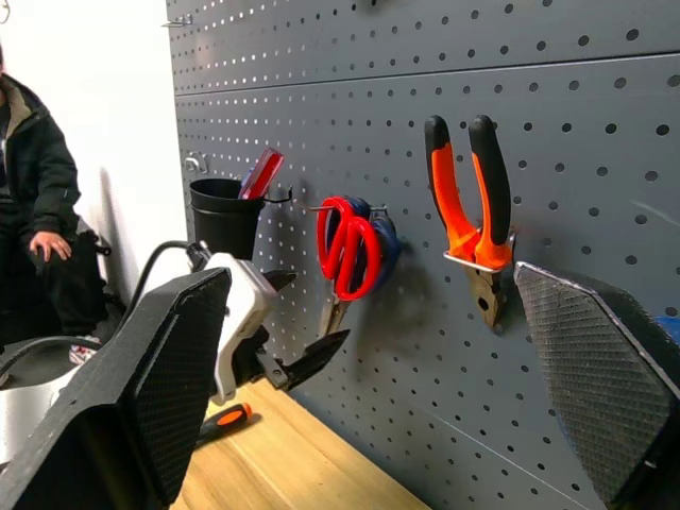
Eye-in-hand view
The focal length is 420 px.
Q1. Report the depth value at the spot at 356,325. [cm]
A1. 44.1 centimetres.

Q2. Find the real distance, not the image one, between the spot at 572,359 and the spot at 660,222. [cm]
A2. 19.6 centimetres.

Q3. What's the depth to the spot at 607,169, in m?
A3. 0.236 metres.

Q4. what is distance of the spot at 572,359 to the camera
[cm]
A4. 8.1 centimetres.

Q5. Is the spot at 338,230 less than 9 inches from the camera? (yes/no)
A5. No.

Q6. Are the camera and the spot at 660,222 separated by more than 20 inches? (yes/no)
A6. No.

